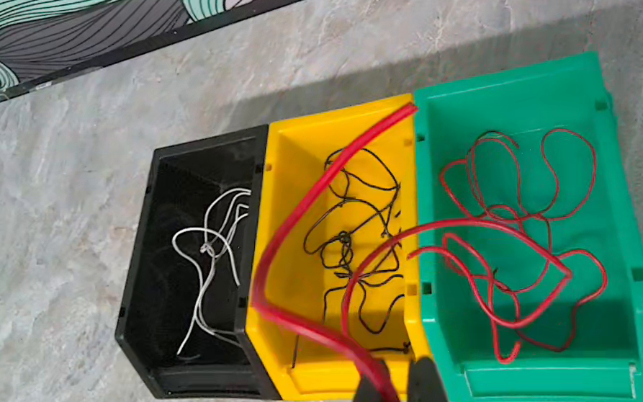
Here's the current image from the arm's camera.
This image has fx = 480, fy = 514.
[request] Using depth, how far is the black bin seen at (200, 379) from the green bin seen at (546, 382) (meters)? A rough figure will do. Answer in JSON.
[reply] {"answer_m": 0.25}
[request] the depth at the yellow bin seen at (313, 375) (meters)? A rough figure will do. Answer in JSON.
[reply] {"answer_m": 0.36}
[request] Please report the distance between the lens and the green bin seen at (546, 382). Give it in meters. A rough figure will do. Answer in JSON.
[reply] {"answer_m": 0.28}
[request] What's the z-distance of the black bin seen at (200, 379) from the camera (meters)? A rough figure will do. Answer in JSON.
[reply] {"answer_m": 0.41}
